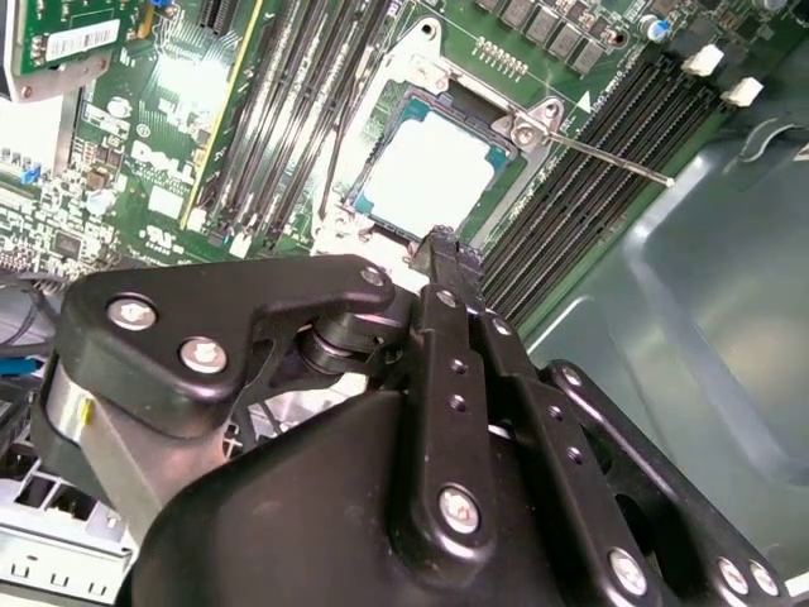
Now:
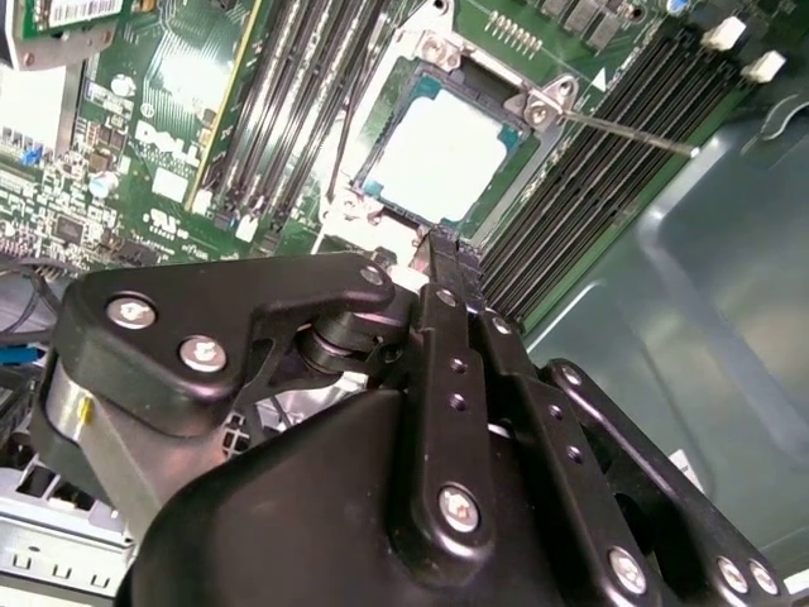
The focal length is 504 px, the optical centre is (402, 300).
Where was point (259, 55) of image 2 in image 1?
[251, 79]
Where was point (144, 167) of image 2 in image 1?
[140, 185]
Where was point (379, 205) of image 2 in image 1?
[370, 222]
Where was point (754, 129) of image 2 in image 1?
[735, 150]
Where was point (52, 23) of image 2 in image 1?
[49, 57]
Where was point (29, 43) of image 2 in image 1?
[27, 77]
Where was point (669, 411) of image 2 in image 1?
[650, 428]
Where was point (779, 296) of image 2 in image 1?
[755, 317]
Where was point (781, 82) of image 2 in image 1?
[761, 106]
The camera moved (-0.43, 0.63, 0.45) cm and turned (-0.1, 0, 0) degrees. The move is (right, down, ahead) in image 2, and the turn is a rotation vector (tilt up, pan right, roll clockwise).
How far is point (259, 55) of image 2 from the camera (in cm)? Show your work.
Same point in image 1: (251, 79)
Lens distortion: small
Corrected for the turn = (251, 79) rotated by (0.1, 0, 0) degrees = (251, 78)
Shift in y = 78 − 55 = 23 px
Pixels from centre = 78 − 300 = -222 px
Depth = (focal length × move down − pixels from centre × move ahead) / shift = (504 × 0.63 − (-222) × 0.45) / 23 = (317.52 − (-99.9)) / 23 = 417.42 / 23 = 18.1 cm
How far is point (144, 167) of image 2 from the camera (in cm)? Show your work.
Same point in image 1: (140, 185)
Lens distortion: small
Corrected for the turn = (140, 185) rotated by (0.1, 0, 0) degrees = (140, 184)
Shift in y = 184 − 167 = 17 px
Pixels from centre = 184 − 300 = -116 px
Depth = (focal length × move down − pixels from centre × move ahead) / shift = (504 × 0.63 − (-116) × 0.45) / 17 = (317.52 − (-52.2)) / 17 = 369.72 / 17 = 21.7 cm
